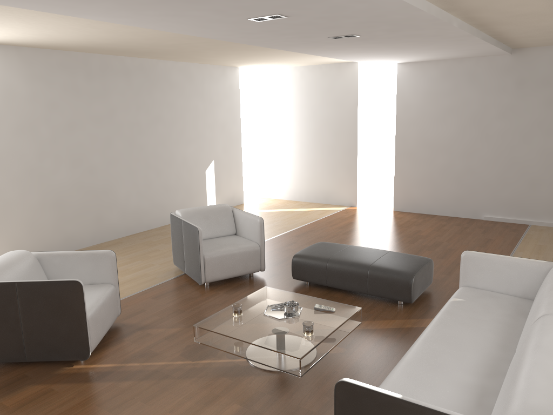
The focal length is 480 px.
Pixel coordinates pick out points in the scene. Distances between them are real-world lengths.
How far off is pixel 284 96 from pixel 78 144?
14.0 feet

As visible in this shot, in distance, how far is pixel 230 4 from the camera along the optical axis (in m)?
3.28

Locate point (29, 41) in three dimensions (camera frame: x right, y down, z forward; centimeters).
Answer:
(-273, -183, 528)

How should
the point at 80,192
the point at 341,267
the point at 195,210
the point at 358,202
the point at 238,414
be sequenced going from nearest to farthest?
the point at 238,414, the point at 341,267, the point at 195,210, the point at 80,192, the point at 358,202

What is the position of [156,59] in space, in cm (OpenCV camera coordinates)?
(-183, -226, 732)

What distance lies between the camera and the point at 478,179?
7.59 meters

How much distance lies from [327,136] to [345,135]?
0.37m

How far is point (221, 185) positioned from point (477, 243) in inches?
179

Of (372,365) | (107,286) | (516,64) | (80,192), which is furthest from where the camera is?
(516,64)

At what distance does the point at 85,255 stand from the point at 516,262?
344 cm

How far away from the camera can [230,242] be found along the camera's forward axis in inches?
206

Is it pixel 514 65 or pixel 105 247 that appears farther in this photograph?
pixel 514 65

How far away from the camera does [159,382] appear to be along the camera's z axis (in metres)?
3.25

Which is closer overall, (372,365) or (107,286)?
(372,365)

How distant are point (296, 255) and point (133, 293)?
5.60 feet

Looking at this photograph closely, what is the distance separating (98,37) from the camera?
16.7 ft

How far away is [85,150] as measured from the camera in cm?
645

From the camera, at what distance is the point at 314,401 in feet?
9.85

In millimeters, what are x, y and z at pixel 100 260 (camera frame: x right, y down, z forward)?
(-1490, 450, 4047)

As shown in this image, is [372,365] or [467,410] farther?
[372,365]

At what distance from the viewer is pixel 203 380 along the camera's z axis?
10.7ft

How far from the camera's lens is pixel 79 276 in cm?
407

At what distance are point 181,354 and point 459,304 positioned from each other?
2.09 metres
